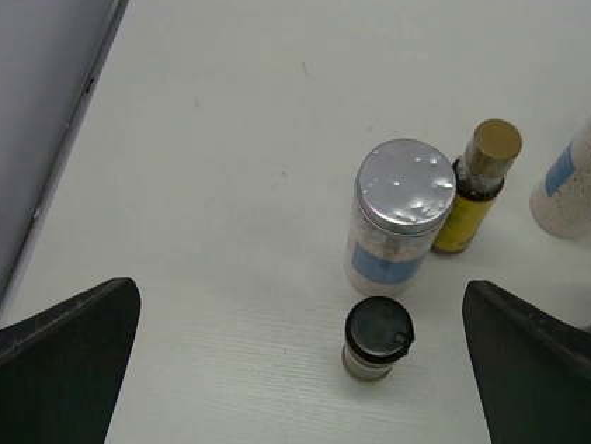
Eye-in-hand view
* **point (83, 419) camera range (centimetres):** 11.8
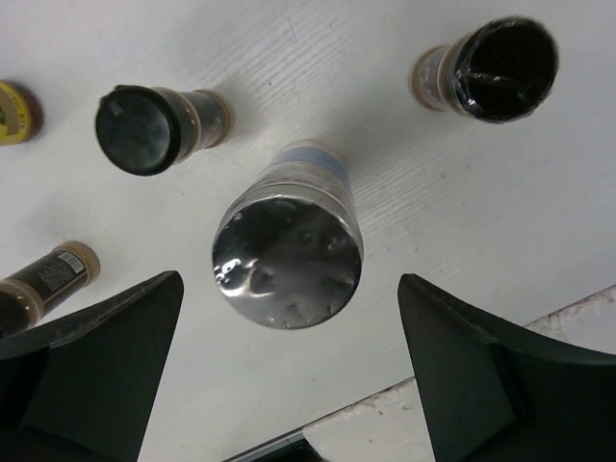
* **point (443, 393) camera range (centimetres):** 10.4
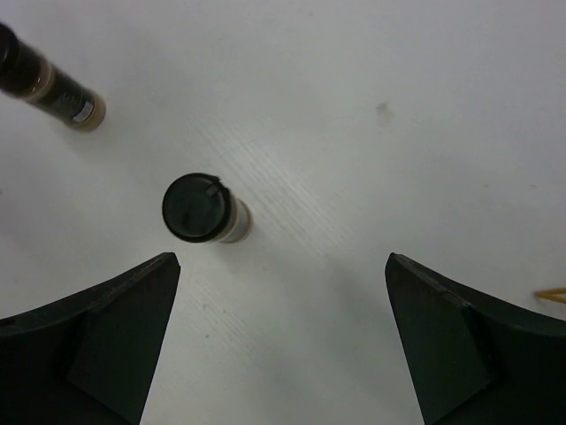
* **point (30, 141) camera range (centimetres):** 31.6
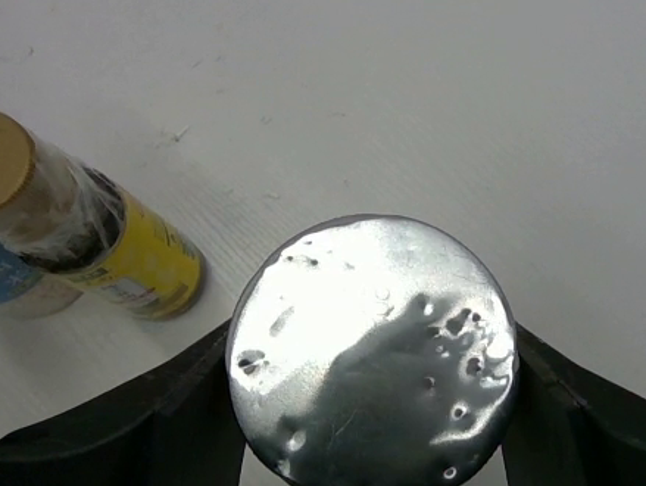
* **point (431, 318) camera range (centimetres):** 10.7
